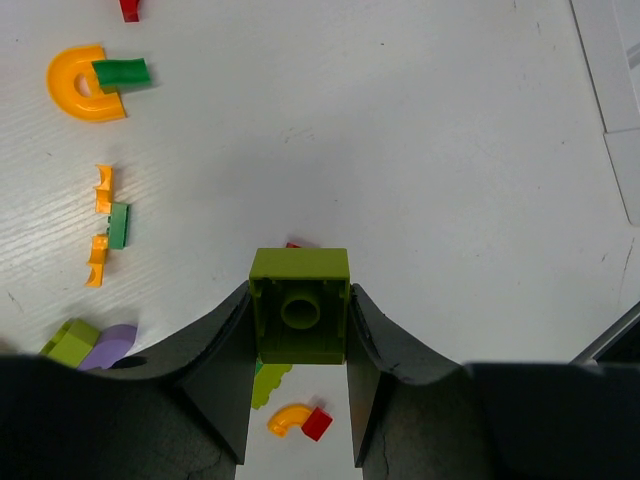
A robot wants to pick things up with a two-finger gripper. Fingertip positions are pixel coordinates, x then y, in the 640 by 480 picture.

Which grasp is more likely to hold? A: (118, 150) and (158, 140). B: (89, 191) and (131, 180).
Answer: B

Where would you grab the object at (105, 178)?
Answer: [[82, 177], [133, 179]]

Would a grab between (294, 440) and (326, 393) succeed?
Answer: Yes

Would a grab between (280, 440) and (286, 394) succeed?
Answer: No

